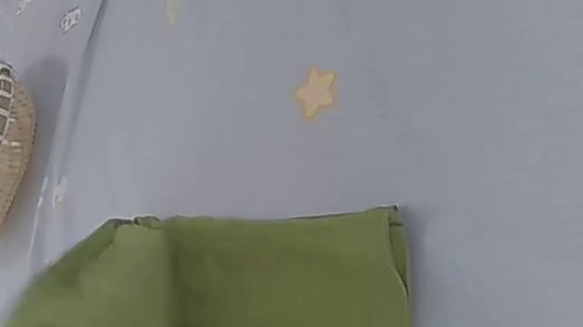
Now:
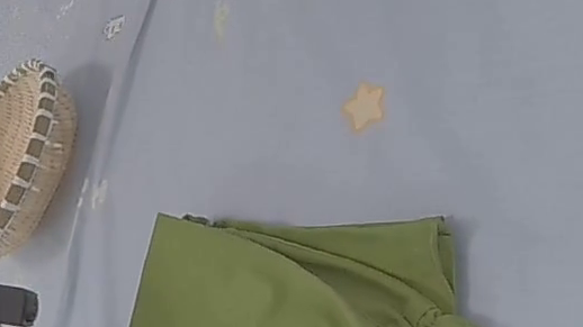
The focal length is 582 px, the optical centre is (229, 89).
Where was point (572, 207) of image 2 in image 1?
[531, 192]
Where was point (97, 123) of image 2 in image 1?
[55, 118]
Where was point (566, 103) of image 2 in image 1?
[523, 82]
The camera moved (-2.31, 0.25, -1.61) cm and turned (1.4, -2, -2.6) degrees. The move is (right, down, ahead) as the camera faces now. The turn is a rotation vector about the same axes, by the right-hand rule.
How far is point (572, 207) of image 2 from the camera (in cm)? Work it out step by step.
Same point in image 1: (531, 192)
Lens distortion: too large to triangulate
Estimated depth ~ 26.9 cm
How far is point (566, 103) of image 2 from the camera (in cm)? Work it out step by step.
Same point in image 1: (523, 82)
Lens distortion: too large to triangulate
Estimated depth ~ 29.3 cm
